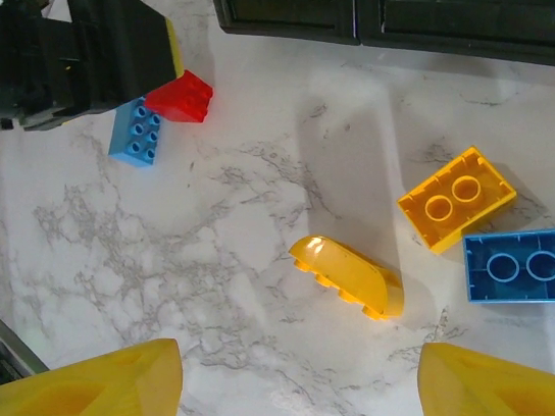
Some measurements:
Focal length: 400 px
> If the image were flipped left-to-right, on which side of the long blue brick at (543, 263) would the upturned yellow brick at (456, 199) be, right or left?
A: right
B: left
A
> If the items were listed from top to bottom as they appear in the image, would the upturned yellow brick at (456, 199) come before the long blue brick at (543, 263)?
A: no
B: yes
B
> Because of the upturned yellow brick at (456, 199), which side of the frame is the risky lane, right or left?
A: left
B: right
B
